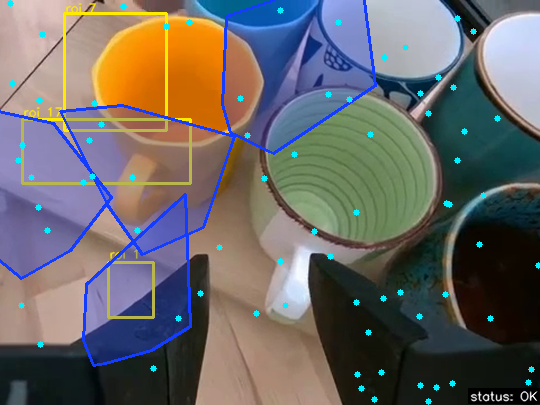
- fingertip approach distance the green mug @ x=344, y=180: 13.2 centimeters
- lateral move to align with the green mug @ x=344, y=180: Right 6.3 centimeters
